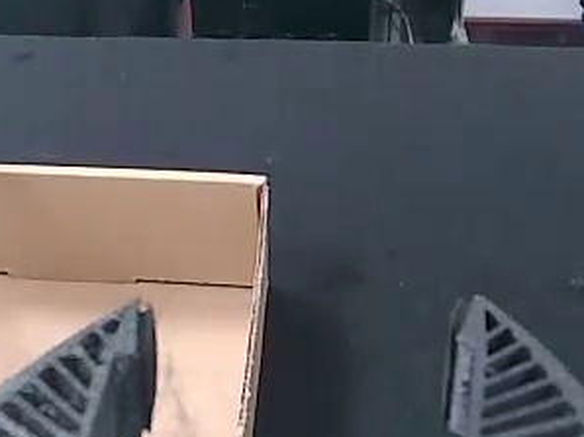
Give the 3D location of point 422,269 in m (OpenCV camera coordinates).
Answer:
(0.047, 0.018, 0.325)

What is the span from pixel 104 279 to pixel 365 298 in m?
0.093

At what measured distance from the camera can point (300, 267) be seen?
0.327 meters

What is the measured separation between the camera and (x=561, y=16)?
5.007 ft

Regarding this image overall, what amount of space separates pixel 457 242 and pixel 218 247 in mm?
91

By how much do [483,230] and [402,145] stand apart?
0.186 feet

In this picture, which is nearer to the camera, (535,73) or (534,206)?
(534,206)

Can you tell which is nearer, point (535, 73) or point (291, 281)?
point (291, 281)

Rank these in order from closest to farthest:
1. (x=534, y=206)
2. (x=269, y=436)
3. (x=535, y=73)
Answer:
(x=269, y=436), (x=534, y=206), (x=535, y=73)

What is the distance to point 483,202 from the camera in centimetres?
34.9

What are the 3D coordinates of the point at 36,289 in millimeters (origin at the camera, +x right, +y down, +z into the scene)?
(-92, 25, 317)

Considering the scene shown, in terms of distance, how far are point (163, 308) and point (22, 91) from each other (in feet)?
0.538

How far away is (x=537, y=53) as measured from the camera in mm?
424

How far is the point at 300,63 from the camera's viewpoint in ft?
1.393

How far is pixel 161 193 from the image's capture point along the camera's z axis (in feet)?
0.956

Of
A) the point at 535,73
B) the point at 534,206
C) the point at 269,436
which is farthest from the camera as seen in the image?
the point at 535,73

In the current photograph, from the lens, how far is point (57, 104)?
40.6 centimetres

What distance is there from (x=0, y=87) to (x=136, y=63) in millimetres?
66

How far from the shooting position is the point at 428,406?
0.931ft

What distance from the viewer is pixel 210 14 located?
4.198 feet

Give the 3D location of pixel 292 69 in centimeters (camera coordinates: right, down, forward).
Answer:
(0.1, -7.1, 42.0)

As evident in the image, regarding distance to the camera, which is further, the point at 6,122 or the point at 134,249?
the point at 6,122

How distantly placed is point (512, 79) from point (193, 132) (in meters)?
0.147
